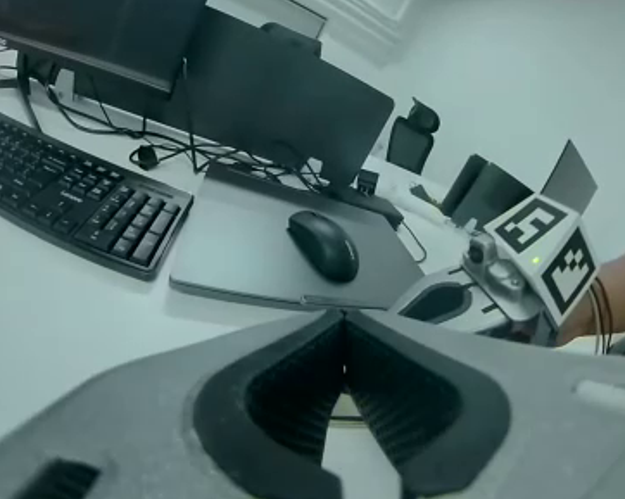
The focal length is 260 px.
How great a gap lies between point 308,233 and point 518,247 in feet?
0.756

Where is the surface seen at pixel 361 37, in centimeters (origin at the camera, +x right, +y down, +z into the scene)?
(62.4, -287.1, 273.2)

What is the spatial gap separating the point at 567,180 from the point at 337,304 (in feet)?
3.322

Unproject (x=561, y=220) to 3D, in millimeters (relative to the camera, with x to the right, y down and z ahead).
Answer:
(186, -11, 145)

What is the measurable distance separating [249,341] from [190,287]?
0.175 metres

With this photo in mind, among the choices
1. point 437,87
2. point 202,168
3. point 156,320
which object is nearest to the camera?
point 156,320

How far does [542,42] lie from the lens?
1.109m

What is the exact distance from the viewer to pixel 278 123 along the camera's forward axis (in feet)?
1.579

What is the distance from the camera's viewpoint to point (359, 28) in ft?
8.576

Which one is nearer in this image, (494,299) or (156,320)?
(494,299)

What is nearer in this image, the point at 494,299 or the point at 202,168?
the point at 494,299

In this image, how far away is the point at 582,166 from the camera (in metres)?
0.664

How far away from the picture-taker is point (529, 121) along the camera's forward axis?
4.365 ft

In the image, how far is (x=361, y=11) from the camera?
88.84 inches

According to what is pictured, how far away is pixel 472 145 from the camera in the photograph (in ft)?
5.855

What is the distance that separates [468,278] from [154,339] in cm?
26.8

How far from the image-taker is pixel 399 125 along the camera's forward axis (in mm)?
1380

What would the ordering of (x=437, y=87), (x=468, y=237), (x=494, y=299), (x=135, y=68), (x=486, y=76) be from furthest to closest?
(x=437, y=87) → (x=486, y=76) → (x=468, y=237) → (x=135, y=68) → (x=494, y=299)

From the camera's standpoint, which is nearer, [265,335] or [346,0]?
[265,335]

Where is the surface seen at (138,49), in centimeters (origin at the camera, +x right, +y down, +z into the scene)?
(-25.0, -25.4, 25.7)

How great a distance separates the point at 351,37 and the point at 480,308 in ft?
12.692

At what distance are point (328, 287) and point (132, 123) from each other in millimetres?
463

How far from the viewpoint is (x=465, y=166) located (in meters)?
0.737
